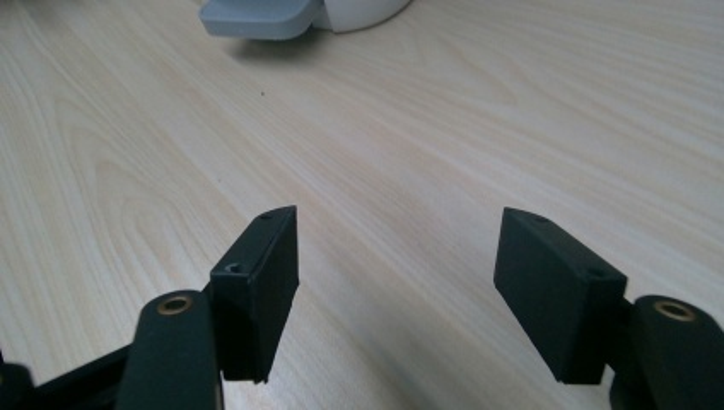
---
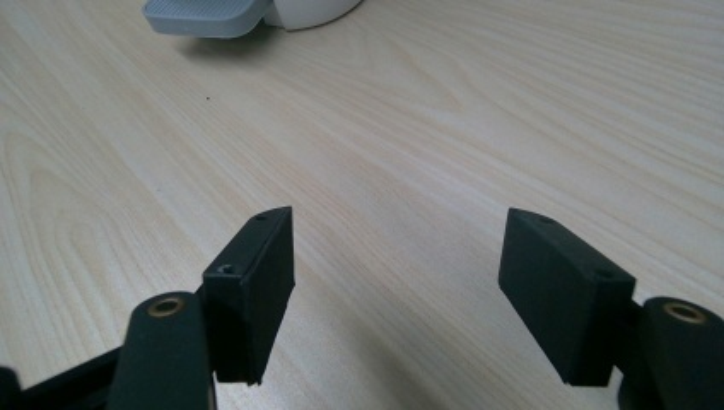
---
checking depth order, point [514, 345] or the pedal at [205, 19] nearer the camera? point [514, 345]
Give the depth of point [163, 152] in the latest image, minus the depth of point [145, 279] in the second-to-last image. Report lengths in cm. 3.2 centimeters
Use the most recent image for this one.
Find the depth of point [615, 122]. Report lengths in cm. 16.6 centimeters
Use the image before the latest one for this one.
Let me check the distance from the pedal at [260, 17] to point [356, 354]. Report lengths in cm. 17.8 centimeters
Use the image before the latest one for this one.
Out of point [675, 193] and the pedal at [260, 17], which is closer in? point [675, 193]
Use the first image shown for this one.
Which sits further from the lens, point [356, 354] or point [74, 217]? point [74, 217]
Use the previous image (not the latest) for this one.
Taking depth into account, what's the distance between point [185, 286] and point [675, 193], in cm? 20.0 centimeters
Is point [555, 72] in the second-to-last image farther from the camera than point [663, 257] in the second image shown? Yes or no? yes
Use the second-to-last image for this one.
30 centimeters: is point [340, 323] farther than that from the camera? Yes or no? no
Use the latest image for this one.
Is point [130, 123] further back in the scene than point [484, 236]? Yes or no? yes
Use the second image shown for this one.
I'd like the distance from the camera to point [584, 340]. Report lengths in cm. 6.8 centimeters
